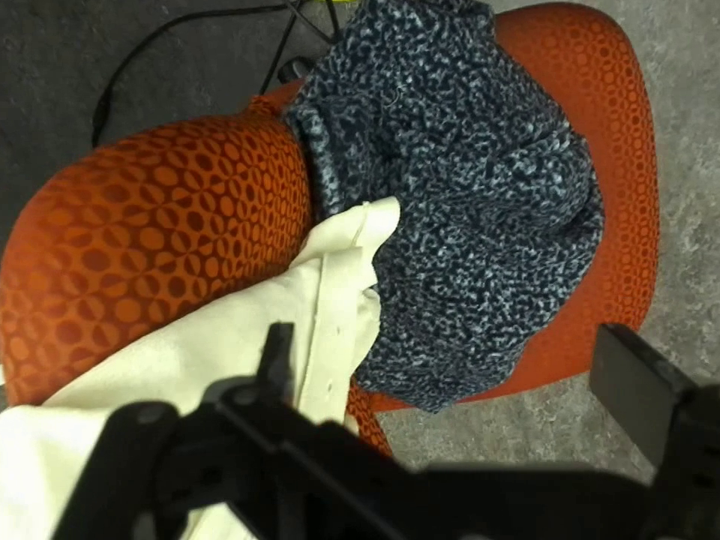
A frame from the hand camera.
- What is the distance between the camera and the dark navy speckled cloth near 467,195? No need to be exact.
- 55 centimeters from the camera.
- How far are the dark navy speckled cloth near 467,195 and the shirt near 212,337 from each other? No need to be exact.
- The distance is about 33 centimeters.
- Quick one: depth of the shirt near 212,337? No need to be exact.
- Maybe 30 centimeters.
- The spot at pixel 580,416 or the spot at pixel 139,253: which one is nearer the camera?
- The closer one is the spot at pixel 139,253.
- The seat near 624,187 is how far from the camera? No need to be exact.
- Around 69 centimeters.
